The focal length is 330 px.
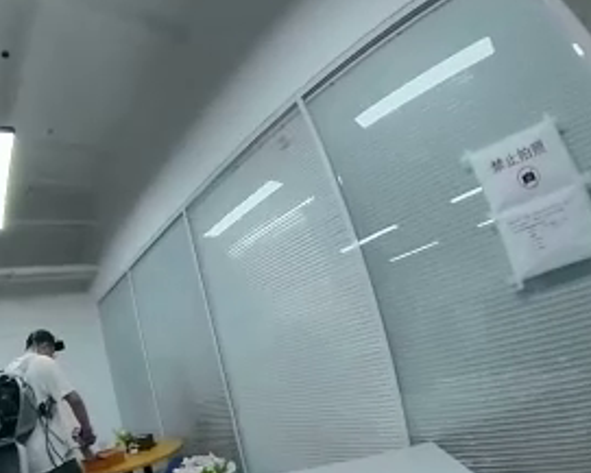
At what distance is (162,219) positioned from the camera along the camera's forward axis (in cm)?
257.6

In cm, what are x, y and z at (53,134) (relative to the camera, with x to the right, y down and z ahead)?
(-225.4, -117.5, 279.8)

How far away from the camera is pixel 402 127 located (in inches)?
55.74

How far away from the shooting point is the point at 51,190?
11.166ft

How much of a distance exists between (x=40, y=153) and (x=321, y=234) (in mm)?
3109

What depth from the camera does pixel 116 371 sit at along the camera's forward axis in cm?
324.0

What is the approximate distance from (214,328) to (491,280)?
5.293ft

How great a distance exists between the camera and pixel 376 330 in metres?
1.391

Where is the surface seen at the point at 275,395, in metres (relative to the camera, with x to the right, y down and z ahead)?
(-0.081, 0.870, 1.691)

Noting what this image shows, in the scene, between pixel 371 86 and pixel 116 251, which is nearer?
pixel 371 86

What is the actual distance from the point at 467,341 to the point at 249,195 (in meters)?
1.338

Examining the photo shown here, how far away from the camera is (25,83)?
87.97 inches

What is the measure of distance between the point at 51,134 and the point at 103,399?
309.9cm

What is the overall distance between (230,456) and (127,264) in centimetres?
211.0

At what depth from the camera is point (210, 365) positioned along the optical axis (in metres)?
2.090

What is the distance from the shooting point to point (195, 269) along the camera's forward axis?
2273 millimetres

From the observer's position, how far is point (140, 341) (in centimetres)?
280.9

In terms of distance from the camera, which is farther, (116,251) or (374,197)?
(116,251)

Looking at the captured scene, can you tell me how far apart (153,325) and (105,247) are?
1.369m

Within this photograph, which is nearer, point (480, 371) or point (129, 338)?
point (480, 371)

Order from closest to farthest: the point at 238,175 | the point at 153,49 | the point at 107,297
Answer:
the point at 238,175
the point at 153,49
the point at 107,297

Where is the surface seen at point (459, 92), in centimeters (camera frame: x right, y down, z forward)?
(62.2, -56.2, 128.4)

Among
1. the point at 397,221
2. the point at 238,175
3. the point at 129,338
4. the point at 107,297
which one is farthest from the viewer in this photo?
the point at 107,297
